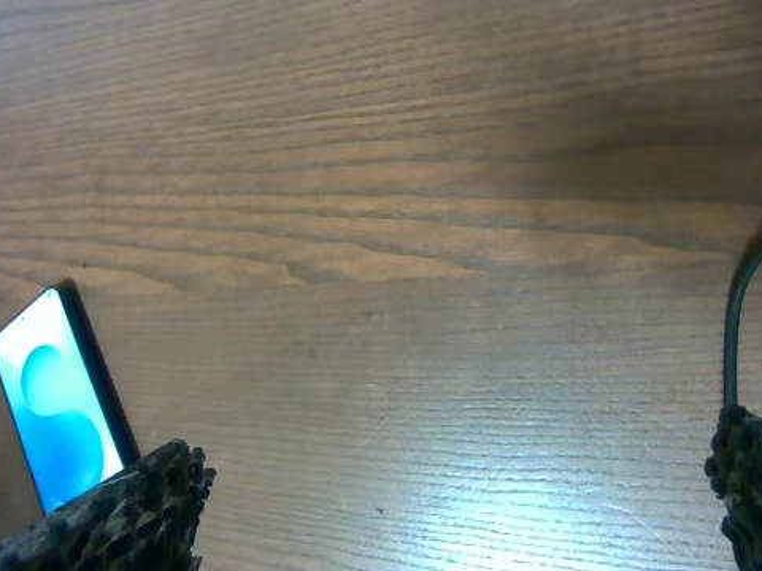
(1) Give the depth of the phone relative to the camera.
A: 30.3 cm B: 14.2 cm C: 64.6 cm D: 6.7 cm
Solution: A
